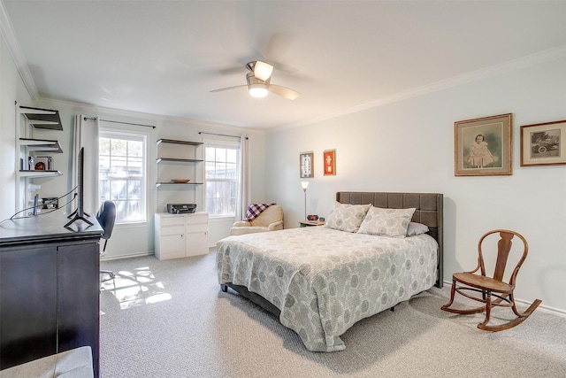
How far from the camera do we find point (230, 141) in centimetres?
583

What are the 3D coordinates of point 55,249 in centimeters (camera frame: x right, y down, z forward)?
(-111, 29, 132)

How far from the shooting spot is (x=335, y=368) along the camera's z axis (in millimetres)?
1870

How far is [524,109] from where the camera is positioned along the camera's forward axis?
2812 mm

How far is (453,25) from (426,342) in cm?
256

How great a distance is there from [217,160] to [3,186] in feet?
12.2

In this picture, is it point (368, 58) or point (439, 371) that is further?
point (368, 58)

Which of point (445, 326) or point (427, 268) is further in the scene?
point (427, 268)

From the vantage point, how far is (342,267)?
88.6 inches

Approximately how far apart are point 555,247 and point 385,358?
2.11 m

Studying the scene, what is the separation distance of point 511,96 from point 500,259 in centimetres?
173

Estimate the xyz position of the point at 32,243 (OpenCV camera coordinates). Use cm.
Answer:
(-118, 25, 127)

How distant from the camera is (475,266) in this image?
316cm

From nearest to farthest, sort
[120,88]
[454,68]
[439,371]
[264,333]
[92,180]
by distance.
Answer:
[439,371], [264,333], [454,68], [120,88], [92,180]

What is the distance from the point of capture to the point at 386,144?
4.02m

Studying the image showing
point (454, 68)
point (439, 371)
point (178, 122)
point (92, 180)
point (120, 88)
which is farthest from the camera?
point (178, 122)

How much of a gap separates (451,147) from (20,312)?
13.3 ft

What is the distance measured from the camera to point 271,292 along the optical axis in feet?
8.15

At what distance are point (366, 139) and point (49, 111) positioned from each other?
4.03m

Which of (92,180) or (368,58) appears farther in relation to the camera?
(92,180)

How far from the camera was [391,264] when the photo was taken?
2.63 m

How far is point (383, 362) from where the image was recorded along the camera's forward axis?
1.94 meters

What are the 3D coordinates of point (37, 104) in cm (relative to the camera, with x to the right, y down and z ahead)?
(-352, -122, 389)
